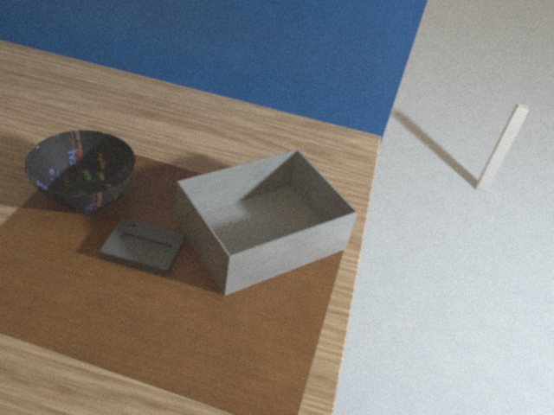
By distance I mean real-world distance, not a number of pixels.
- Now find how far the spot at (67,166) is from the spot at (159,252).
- 22.3 centimetres
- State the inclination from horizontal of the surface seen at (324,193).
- 90°
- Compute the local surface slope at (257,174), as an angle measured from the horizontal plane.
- 90°
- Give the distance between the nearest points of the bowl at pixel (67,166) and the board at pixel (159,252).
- 2.9 centimetres
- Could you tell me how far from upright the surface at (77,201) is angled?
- 23°
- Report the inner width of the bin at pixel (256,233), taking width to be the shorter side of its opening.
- 14.9 centimetres
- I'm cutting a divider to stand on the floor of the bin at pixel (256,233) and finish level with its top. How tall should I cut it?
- 7.3 centimetres
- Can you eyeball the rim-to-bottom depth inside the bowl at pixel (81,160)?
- 5.6 centimetres
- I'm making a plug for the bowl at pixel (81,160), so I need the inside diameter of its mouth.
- 14.6 centimetres
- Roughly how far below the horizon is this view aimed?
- 42°
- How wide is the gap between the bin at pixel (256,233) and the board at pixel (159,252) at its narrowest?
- 0.5 centimetres
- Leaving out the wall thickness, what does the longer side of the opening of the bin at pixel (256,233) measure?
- 19.6 centimetres
